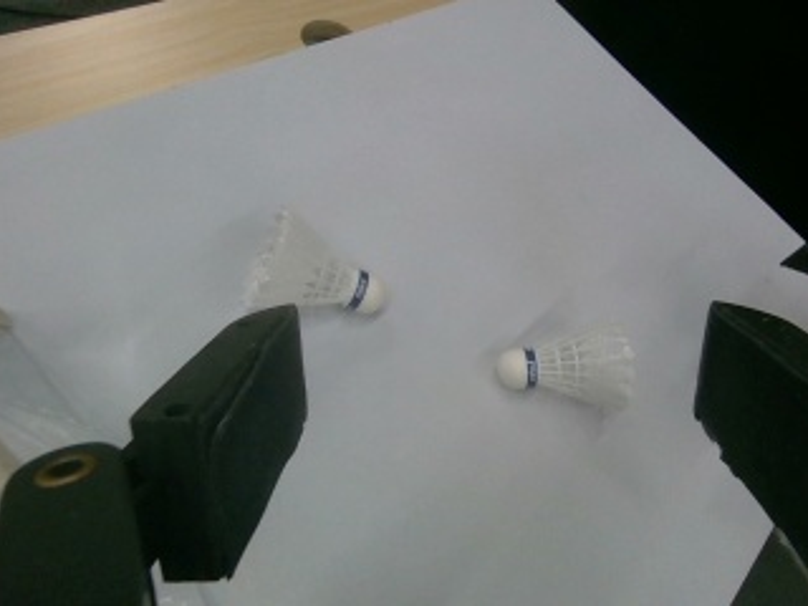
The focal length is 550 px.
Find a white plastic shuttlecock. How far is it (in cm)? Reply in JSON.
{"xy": [579, 364], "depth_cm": 33.7}
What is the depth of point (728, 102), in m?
0.701
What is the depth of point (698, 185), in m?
0.511
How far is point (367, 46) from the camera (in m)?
0.456
